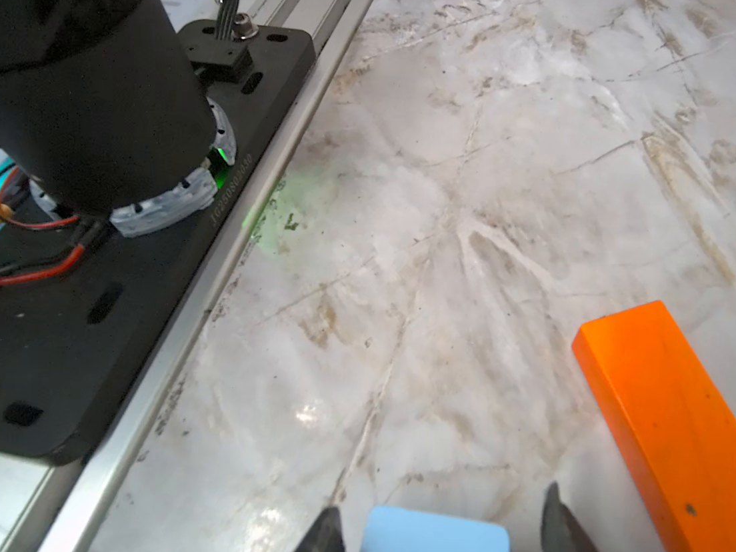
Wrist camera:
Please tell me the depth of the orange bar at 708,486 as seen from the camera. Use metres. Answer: Estimated at 0.098 metres.
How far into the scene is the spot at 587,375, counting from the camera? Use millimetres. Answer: The depth is 128 millimetres.
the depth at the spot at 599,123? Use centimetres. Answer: About 19.1 centimetres.
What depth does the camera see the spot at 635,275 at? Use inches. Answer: About 5.8 inches from the camera.
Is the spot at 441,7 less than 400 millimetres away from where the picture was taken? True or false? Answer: True.
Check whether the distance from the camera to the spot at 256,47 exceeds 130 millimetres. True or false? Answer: True.
